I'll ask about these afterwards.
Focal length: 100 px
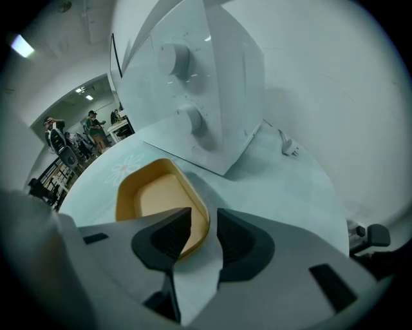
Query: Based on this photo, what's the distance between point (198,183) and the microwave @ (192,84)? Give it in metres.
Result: roughly 0.154 metres
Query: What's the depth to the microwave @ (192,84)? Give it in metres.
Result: Estimated at 0.090 metres.
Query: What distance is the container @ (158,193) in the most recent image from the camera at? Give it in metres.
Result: Maybe 0.171 metres.
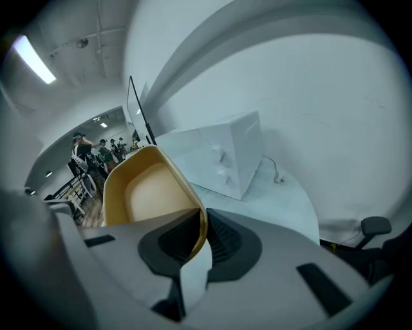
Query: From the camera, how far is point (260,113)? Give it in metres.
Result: Point (260,113) sits about 0.432 metres away.
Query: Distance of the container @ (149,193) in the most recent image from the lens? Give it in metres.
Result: It's roughly 0.145 metres from the lens.
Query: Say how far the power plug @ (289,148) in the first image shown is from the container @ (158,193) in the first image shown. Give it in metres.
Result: Straight line: 0.295 metres.
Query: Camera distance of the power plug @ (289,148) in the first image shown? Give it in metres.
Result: That's 0.181 metres.
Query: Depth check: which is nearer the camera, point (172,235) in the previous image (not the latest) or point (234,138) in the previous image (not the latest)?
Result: Point (172,235) in the previous image (not the latest), it seems.
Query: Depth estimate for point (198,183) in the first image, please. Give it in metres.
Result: Maybe 0.181 metres.
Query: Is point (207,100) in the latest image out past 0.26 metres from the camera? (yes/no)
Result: yes
